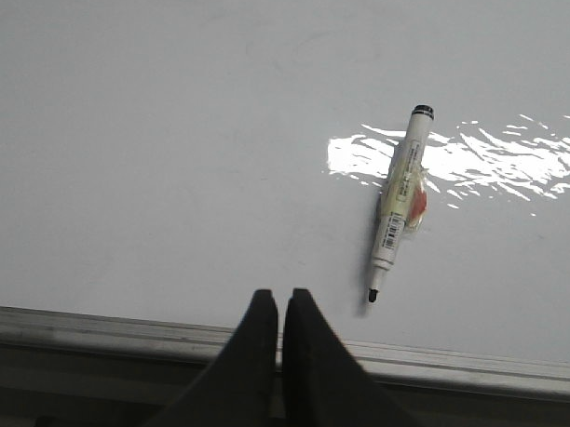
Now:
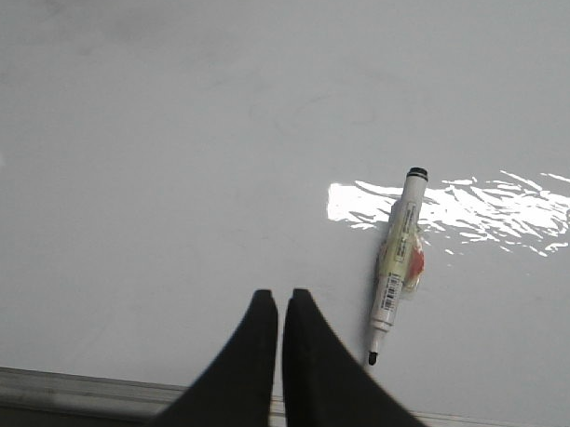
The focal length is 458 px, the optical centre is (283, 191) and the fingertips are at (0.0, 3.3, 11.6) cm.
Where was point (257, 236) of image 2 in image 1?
[255, 178]
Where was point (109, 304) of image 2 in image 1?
[107, 245]
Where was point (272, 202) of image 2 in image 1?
[270, 143]
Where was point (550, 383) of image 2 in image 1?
[549, 320]
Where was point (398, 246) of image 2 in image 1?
[400, 186]
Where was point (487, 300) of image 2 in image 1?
[490, 241]
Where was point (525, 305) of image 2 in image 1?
[528, 245]
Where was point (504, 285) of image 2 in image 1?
[508, 225]
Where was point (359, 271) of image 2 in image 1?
[360, 212]
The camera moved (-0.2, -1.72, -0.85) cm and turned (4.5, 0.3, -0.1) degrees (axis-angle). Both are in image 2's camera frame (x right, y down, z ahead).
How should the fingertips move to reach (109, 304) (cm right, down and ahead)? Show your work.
Match in image 1: (107, 245)
Lens distortion: small
Without the rotation = (107, 245) rotated by (-4.5, -0.3, 0.1) degrees = (102, 282)
Shift in y = 282 - 304 = -22 px
Pixels from centre = 282 - 191 = 91 px
Depth = (focal length · move down - pixels from centre · move ahead) / shift = (458 · (-1.72) - 91 · (-0.85)) / (-22) = (-787.76 - (-77.35)) / (-22) = -710.41 / (-22) = 32.3 cm
Right of the camera = (x - centre x) · depth / focal length = (109 - 283) · 32.3 / 458 = -12.3 cm
Down from the camera = (y - centre y) · depth / focal length = (304 - 191) · 32.3 / 458 = 8.0 cm
From the fingertips = (right, down, depth) - fingertips = (-12.3, 8.0, 32.3) - (0.0, 3.3, 11.6) = (-12.3, 4.7, 20.7) cm
Would the fingertips close on that exact spot? no
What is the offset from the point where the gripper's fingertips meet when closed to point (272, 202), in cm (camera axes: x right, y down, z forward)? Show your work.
Match in image 1: (270, 143)
Lens distortion: small
Without the rotation = (270, 143) rotated by (-4.5, -0.3, 0.1) degrees = (268, 179)
Shift in y = 179 - 202 = -23 px
Pixels from centre = 179 - 191 = -12 px
Depth = (focal length · move down - pixels from centre · move ahead) / shift = (458 · (-1.72) - (-12) · (-0.85)) / (-23) = (-787.76 - 10.2) / (-23) = -797.96 / (-23) = 34.7 cm
Right of the camera = (x - centre x) · depth / focal length = (272 - 283) · 34.7 / 458 = -0.8 cm
Down from the camera = (y - centre y) · depth / focal length = (202 - 191) · 34.7 / 458 = 0.8 cm
From the fingertips = (right, down, depth) - fingertips = (-0.8, 0.8, 34.7) - (0.0, 3.3, 11.6) = (-0.8, -2.5, 23.1) cm
Would the fingertips close on that exact spot? no
